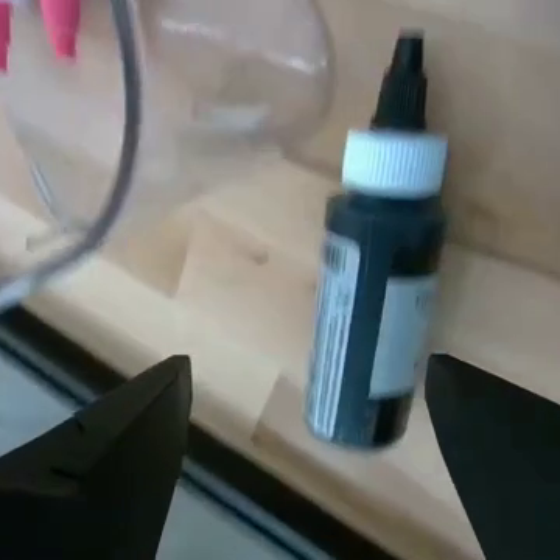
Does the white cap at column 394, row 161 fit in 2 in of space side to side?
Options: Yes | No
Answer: Yes
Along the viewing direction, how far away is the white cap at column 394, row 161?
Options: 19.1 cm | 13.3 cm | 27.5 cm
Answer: 13.3 cm
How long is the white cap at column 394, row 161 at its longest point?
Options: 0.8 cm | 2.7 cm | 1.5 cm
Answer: 2.7 cm
